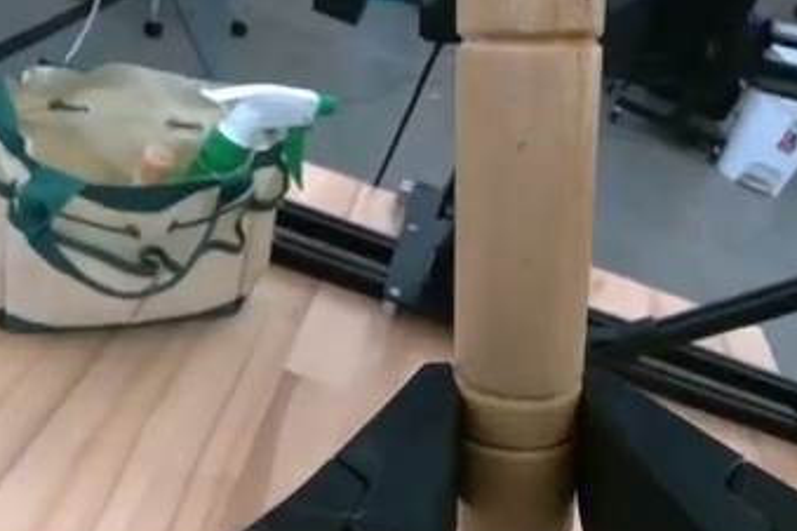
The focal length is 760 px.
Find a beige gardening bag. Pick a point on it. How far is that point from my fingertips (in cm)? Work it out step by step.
Where the fingertips would meet: at (519, 407), depth ≈ 11.0 cm
Beige gardening bag: at (99, 252), depth ≈ 43.1 cm
Forward = object depth − fingertip depth = 43.1 − 11.0 = 32.1 cm
Right of the fingertips ≈ -20.8 cm
Down from the fingertips ≈ -3.2 cm
Straight-line distance = √(forward² + right² + down²) = √(32.1² + (-20.8)² + (-3.2)²) = 38.4 cm
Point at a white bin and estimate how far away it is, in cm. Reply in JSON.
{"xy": [784, 125], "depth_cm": 352.9}
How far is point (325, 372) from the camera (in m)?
0.56
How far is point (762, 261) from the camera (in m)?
3.13
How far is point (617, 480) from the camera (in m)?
0.08
